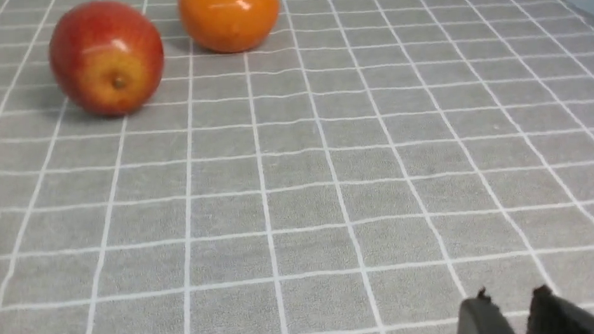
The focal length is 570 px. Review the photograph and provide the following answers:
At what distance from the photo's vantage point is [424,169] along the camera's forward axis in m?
0.380

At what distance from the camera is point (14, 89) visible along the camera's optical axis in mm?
464

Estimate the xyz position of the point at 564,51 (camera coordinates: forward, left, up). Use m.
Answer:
(0.515, -0.232, 0.100)

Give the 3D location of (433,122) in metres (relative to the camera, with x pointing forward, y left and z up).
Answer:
(0.427, -0.100, 0.032)

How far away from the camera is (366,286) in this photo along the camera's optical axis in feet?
0.981

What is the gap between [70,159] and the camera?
1.282ft

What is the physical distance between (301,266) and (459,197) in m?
0.114

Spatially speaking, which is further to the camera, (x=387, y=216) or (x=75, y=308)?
(x=387, y=216)

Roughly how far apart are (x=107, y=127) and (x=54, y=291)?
6.15 inches

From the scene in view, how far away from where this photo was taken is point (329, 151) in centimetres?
39.7

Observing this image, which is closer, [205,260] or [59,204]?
[205,260]

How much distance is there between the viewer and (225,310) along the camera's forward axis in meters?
0.286

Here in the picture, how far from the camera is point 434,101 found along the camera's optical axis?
0.451 meters

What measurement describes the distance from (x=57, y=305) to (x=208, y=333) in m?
0.081

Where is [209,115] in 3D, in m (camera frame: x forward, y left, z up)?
(0.437, 0.066, 0.039)

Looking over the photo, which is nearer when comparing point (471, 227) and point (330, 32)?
point (471, 227)

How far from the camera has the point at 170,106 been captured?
0.445 meters

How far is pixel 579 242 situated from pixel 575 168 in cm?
7.3

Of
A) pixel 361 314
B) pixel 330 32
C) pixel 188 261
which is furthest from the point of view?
pixel 330 32

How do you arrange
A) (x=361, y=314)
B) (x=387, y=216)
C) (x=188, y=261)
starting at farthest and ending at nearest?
(x=387, y=216) → (x=188, y=261) → (x=361, y=314)

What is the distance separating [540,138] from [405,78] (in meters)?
0.120

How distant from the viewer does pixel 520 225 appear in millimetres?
337

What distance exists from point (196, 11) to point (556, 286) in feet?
1.123
